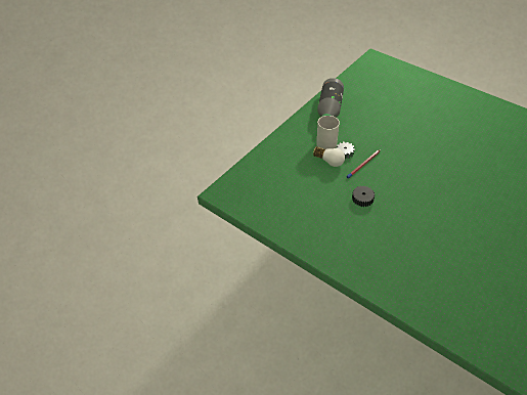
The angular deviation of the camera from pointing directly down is 42°.
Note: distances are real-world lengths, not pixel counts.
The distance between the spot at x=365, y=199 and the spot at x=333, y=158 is 135 mm.
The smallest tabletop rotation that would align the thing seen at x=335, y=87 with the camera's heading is 14°.
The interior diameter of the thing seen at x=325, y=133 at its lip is 50 mm.
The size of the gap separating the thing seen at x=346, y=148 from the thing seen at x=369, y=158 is 34 mm.
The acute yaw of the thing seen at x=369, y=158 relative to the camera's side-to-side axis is 45°.
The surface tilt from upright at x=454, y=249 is 90°.
